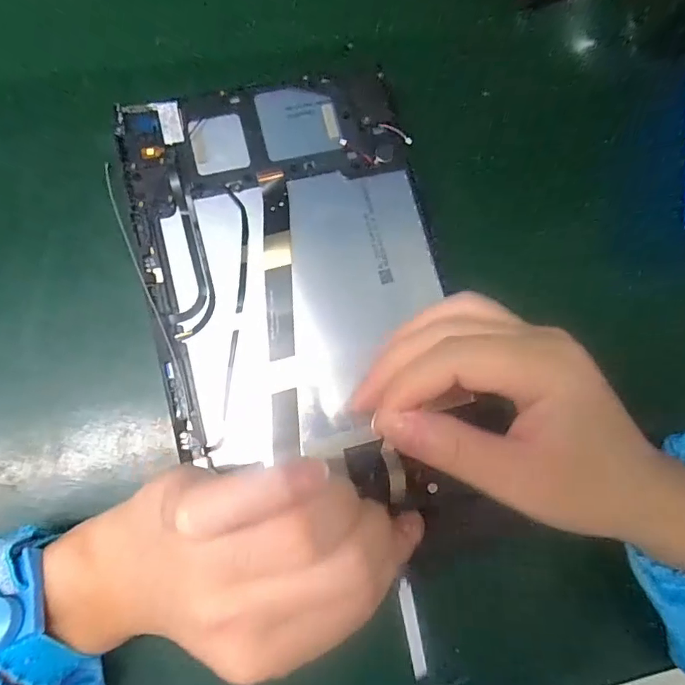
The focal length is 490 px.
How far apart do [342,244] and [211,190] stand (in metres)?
0.074

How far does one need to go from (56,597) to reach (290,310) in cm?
15.4

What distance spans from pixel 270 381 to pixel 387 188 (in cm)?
12.1

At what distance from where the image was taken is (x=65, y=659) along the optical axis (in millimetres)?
186

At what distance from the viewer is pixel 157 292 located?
9.69 inches

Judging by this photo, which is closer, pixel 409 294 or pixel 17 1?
pixel 409 294

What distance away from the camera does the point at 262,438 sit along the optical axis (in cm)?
23.7

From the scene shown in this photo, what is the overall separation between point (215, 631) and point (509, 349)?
5.29 inches

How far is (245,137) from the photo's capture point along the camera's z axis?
0.266 m

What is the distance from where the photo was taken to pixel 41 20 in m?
0.585

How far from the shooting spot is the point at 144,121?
26.1 cm

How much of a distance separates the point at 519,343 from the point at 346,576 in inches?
3.91

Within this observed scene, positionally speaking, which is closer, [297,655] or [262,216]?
[297,655]

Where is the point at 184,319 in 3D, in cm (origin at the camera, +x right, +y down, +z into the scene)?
(-7.9, -1.2, 24.7)

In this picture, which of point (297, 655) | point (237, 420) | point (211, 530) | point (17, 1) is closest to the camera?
point (211, 530)

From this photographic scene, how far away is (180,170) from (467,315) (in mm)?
164

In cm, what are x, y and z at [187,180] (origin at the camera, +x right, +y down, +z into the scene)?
(-8.0, -8.4, 25.4)

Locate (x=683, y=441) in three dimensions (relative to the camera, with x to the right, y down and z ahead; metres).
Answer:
(0.167, 0.048, 0.239)

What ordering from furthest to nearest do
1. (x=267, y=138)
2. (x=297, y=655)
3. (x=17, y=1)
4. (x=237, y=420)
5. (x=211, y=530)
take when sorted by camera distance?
(x=17, y=1)
(x=267, y=138)
(x=237, y=420)
(x=297, y=655)
(x=211, y=530)

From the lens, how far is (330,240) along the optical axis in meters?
0.260

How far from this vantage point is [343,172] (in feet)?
0.871

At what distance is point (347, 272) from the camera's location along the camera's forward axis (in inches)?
10.19

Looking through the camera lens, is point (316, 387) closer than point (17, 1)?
Yes
